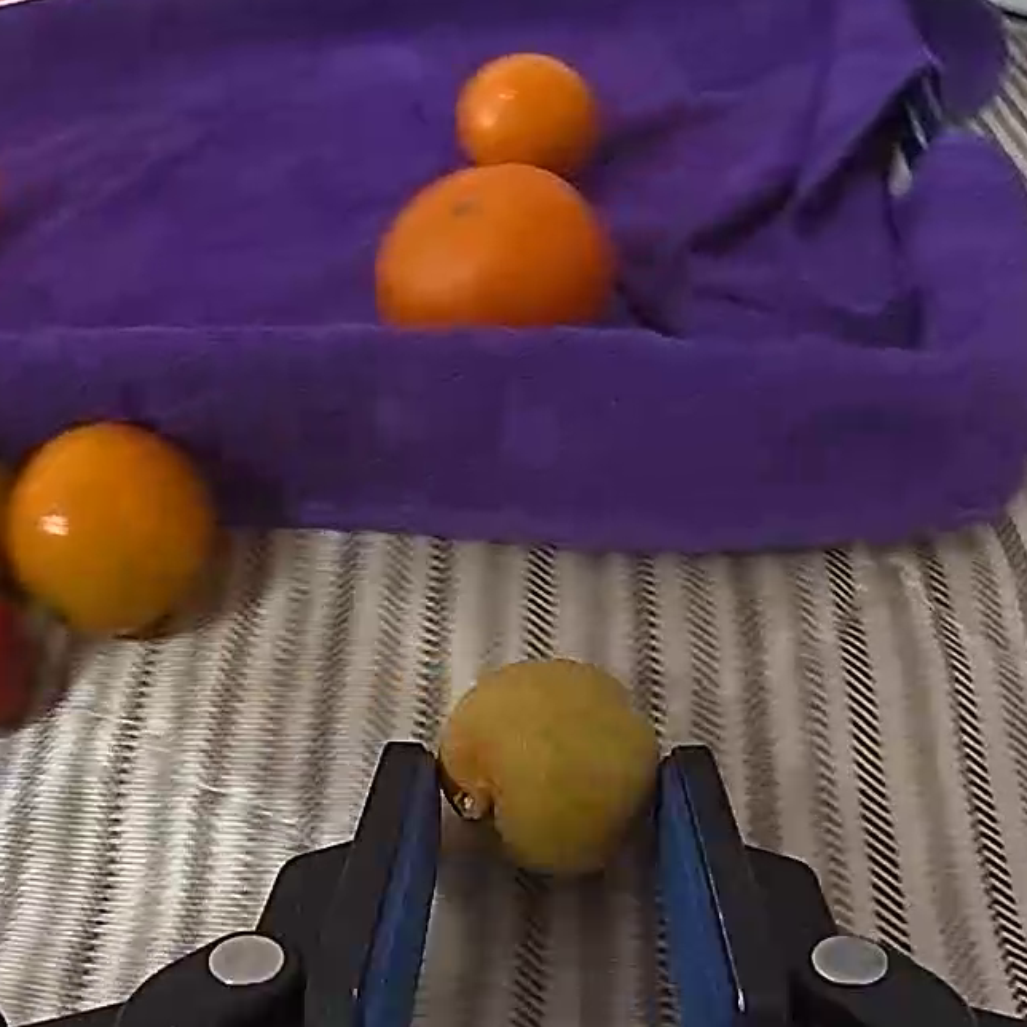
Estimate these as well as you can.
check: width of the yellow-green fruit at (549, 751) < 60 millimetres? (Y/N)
Y
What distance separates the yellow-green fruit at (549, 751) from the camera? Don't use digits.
one hundred eight millimetres
